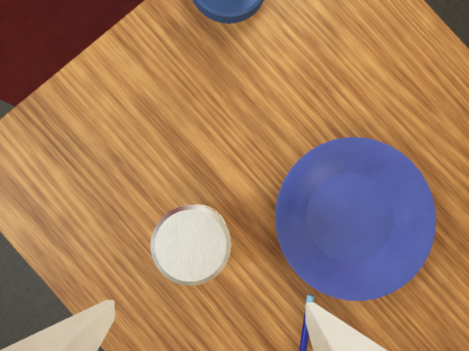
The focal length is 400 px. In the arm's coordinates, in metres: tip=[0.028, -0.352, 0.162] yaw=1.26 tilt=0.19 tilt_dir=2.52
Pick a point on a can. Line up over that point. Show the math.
Can: at (190, 244)
Where the gripper would land: (214, 246)
Error right in the picture ≈ -0.020 m
Error up in the picture ≈ 0.002 m
Picture right, in the arm's axes = (cos(yaw), sin(yaw)) = (cos(1.26), sin(1.26)) = (0.306, 0.952)
Picture up, in the arm's axes = (-sin(yaw), cos(yaw)) = (-0.952, 0.306)
Move = error right × picture right + error up × picture up = -0.020 × (0.306, 0.952) + 0.002 × (-0.952, 0.306) = (-0.008, -0.018) m
New position = tip + move = (0.028, -0.352) + (-0.008, -0.018) = (0.020, -0.370) m
Length of the move = √((-0.008)² + (-0.018)²) = 0.01970 m
Already lined up (within 0.02 m)? 0.01970 < 0.02, so yes
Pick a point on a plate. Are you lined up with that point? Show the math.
Plate: at (355, 218)
Where the gripper would land: (214, 246)
Error right in the picture ≈ 0.158 m
Error up in the picture ≈ 0.019 m
Picture right, in the arm's axes = (cos(yaw), sin(yaw)) = (cos(1.26), sin(1.26)) = (0.306, 0.952)
Picture up, in the arm's axes = (-sin(yaw), cos(yaw)) = (-0.952, 0.306)
Move = error right × picture right + error up × picture up = 0.158 × (0.306, 0.952) + 0.019 × (-0.952, 0.306) = (0.030, 0.156) m
New position = tip + move = (0.028, -0.352) + (0.030, 0.156) = (0.058, -0.196) m
Length of the move = √(0.030² + 0.156²) = 0.159 m
Lined up (within 0.02 m)? 0.159 ≥ 0.02, so no
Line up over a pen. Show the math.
Pen: at (304, 330)
Where the gripper would land: (214, 246)
Error right in the picture ≈ 0.098 m
Error up in the picture ≈ -0.103 m
Picture right, in the arm's axes = (cos(yaw), sin(yaw)) = (cos(1.26), sin(1.26)) = (0.306, 0.952)
Picture up, in the arm's axes = (-sin(yaw), cos(yaw)) = (-0.952, 0.306)
Move = error right × picture right + error up × picture up = 0.098 × (0.306, 0.952) + (-0.103) × (-0.952, 0.306) = (0.128, 0.062) m
New position = tip + move = (0.028, -0.352) + (0.128, 0.062) = (0.156, -0.290) m
Length of the move = √(0.128² + 0.062²) = 0.142 m
Already lined up (within 0.02 m)? 0.142 ≥ 0.02, so no
